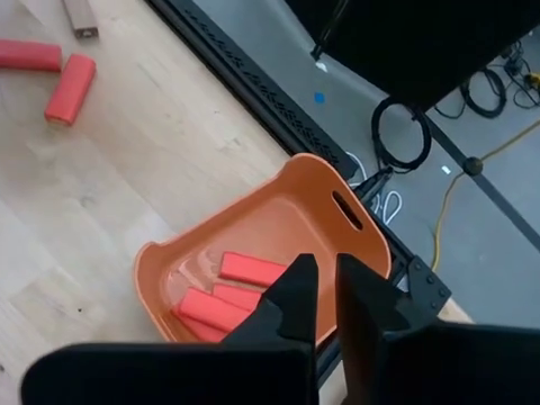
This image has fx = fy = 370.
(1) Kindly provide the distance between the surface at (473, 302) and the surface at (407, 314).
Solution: approx. 1.649 m
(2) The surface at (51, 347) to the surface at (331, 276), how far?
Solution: approx. 0.268 m
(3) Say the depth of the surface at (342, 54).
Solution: approx. 1.555 m
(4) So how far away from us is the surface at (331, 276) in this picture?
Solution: approx. 0.391 m
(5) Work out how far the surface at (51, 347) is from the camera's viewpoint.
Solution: approx. 0.310 m
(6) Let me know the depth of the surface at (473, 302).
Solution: approx. 1.458 m
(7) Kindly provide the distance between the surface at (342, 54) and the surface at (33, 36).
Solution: approx. 1.374 m
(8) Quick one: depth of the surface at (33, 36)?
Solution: approx. 0.389 m
